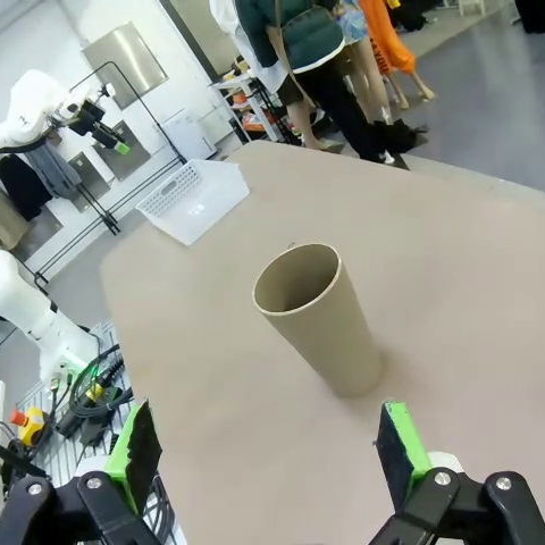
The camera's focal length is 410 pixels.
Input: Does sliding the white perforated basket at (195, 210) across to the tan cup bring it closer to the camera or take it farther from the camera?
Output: closer
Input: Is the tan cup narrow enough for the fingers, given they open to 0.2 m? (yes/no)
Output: yes
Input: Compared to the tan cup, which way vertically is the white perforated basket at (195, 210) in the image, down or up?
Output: up
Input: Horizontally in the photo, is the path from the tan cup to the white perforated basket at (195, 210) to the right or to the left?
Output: left
